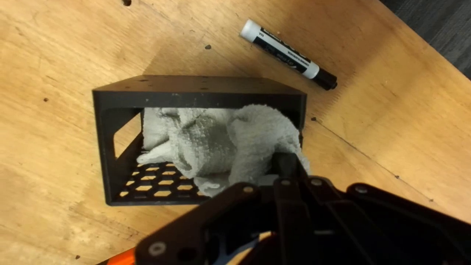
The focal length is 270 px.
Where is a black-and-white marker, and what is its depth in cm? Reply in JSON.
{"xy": [289, 55], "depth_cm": 28.0}
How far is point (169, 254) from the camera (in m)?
0.083
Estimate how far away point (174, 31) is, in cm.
27.9
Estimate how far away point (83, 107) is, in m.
0.291
